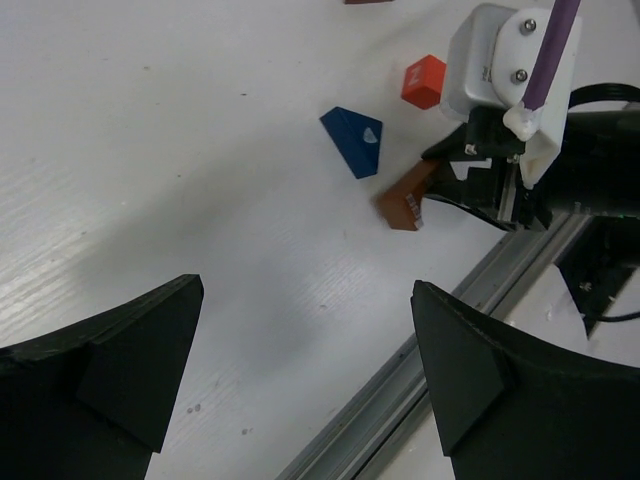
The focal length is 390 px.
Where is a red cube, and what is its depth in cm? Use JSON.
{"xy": [425, 75], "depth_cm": 31.6}
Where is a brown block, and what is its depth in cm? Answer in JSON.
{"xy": [398, 204], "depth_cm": 29.1}
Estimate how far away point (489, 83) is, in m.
0.15
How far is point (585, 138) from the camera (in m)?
0.20
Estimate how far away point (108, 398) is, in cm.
8.7
